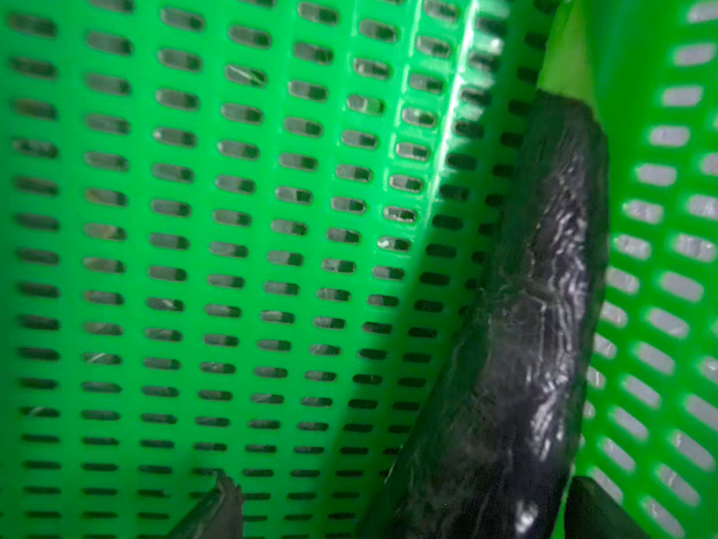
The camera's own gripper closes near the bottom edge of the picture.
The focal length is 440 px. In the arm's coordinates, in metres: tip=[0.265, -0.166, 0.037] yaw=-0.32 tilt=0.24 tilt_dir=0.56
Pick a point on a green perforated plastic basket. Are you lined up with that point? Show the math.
Green perforated plastic basket: pixel (186, 105)
Where the gripper would land: (404, 509)
Gap right in the picture: about -0.041 m
Gap up in the picture: about 0.079 m
Picture right, in the arm's axes = (cos(yaw), sin(yaw)) = (cos(-0.32), sin(-0.32)) = (0.949, -0.315)
Picture up, in the arm's axes = (-sin(yaw), cos(yaw)) = (0.315, 0.949)
Move = gap right * picture right + gap up * picture up = -0.041 * (0.949, -0.315) + 0.079 * (0.315, 0.949) = (-0.014, 0.088) m
New position = tip + move = (0.265, -0.166) + (-0.014, 0.088) = (0.251, -0.078) m
Length of the move = sqrt((-0.014)^2 + 0.088^2) = 0.089 m
Lined up (within 0.02 m)? 0.089 >= 0.02, so no
